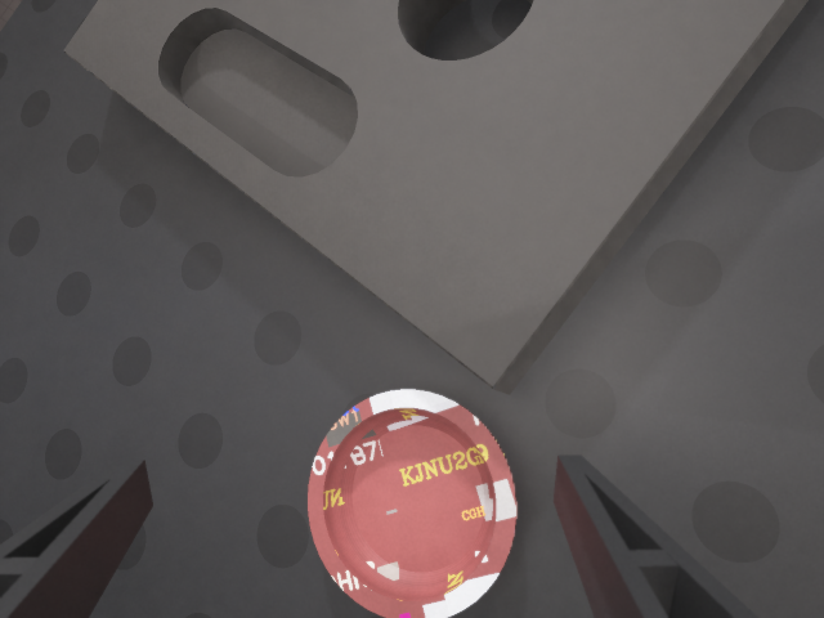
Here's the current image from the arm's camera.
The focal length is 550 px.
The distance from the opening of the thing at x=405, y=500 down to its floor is 0.8 cm.
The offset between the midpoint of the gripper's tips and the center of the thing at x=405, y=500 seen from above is 0.9 cm.
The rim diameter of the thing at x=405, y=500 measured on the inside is 4.7 cm.
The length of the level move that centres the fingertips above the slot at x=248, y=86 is 12.5 cm.
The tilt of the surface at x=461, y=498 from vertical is 90 degrees.
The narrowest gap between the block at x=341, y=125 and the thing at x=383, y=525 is 0.9 cm.
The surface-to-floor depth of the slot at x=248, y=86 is 1.1 cm.
